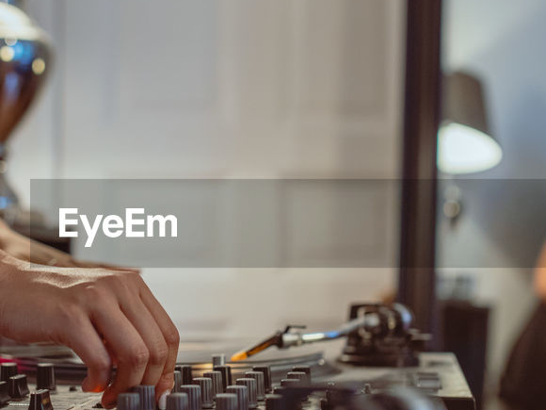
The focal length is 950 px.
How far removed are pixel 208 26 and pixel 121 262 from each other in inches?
41.8

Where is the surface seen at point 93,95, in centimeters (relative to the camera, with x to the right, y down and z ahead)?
(-54, -33, 285)

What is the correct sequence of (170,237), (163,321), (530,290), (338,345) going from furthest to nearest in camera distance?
(530,290)
(170,237)
(338,345)
(163,321)

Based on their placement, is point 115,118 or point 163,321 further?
point 115,118

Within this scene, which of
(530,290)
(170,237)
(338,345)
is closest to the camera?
(338,345)

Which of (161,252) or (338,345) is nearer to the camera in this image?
(338,345)

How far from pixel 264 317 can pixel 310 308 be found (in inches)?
5.5

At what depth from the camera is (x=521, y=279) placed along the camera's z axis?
2698 mm

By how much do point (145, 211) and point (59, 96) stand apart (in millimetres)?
1048

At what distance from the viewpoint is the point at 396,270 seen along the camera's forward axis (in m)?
2.66

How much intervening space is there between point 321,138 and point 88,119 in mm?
703

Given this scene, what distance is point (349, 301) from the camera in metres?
2.79

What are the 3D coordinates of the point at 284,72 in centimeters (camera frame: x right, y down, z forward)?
(3, -40, 285)

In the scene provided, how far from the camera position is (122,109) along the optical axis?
2.84 m

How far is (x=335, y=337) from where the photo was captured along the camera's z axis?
35.6 inches

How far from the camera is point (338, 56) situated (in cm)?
287

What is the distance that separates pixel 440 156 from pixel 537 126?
12.4 inches

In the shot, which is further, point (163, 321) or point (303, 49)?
point (303, 49)

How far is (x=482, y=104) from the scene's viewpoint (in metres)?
2.70

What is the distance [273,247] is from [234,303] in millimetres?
208

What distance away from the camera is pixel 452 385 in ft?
2.52

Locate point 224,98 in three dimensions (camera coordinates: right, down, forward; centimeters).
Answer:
(-15, -32, 283)

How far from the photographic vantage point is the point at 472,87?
8.89ft
